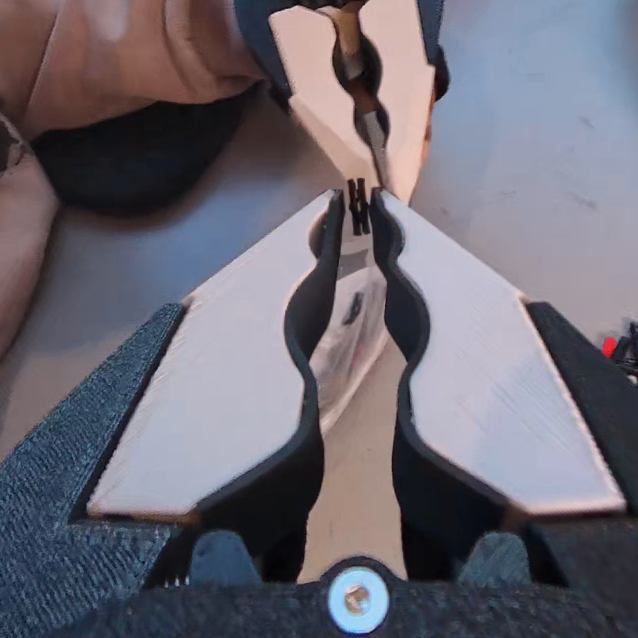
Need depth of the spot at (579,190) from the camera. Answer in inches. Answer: Roughly 11.0 inches from the viewpoint.
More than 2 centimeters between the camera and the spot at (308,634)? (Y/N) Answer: Y
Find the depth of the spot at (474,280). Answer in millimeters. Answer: Looks like 99 millimeters.
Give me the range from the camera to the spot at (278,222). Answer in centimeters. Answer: It's about 32.3 centimeters away.
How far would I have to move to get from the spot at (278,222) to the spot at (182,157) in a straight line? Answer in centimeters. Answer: The distance is about 7.8 centimeters.
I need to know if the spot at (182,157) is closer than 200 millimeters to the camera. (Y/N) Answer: N
